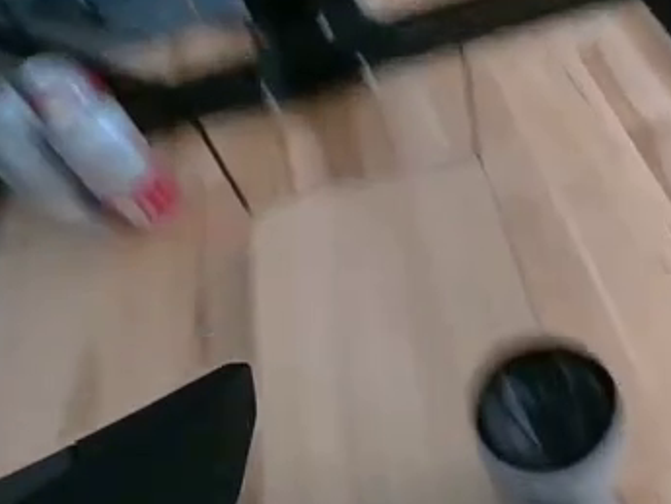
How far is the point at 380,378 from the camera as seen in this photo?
1.387 feet

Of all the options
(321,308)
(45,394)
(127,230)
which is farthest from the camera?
(127,230)

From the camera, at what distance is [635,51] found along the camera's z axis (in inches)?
23.95

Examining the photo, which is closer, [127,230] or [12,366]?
[12,366]

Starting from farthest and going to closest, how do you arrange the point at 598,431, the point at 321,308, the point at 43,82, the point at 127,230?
the point at 127,230 → the point at 43,82 → the point at 321,308 → the point at 598,431

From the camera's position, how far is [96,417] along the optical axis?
529 mm

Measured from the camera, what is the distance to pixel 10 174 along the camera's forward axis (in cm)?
60.3

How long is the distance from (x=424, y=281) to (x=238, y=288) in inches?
7.21

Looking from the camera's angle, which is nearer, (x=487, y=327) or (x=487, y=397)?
(x=487, y=397)

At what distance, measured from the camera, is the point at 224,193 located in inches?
25.56

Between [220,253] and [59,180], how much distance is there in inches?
6.20

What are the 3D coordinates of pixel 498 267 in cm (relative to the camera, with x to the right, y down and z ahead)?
(11.9, 1.1, 44.7)

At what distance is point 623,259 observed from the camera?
0.468m

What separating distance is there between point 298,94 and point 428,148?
0.175m

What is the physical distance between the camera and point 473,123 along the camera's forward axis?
0.611 metres

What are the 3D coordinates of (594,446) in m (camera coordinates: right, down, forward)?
(0.090, 0.068, 0.206)

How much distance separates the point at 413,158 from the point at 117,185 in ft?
0.867

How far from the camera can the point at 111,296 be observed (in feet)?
1.990

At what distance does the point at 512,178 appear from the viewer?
55.4 centimetres

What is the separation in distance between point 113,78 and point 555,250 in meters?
0.480

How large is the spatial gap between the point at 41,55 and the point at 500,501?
58.0 centimetres

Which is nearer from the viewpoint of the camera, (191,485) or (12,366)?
(191,485)

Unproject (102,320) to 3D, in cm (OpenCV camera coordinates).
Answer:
(-20.0, 6.1, 59.2)
